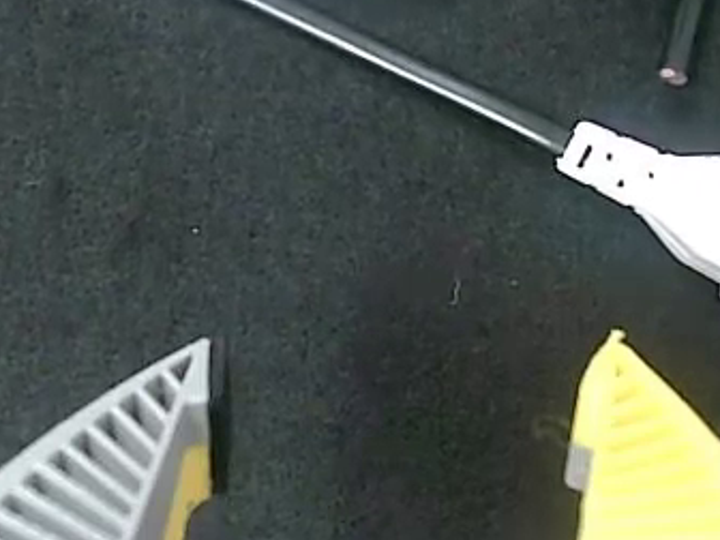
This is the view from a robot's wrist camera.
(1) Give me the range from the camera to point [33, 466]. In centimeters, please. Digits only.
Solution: 9.8
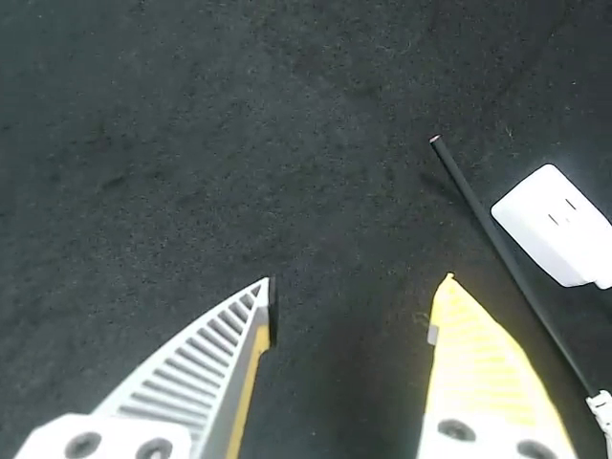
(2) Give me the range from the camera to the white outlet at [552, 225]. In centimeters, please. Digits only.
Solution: 18.5
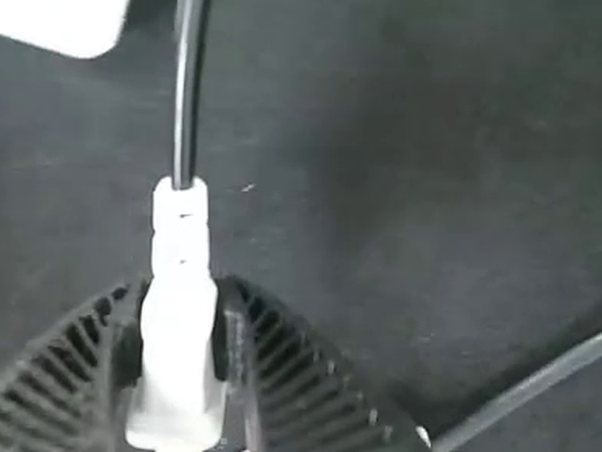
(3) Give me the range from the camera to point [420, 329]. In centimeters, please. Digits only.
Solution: 17.2
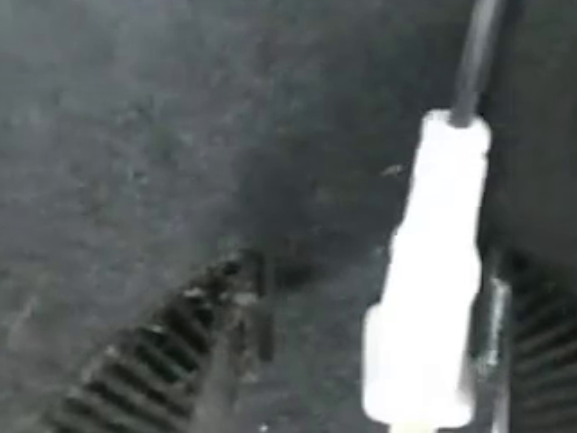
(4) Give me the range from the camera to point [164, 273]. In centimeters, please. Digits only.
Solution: 12.3
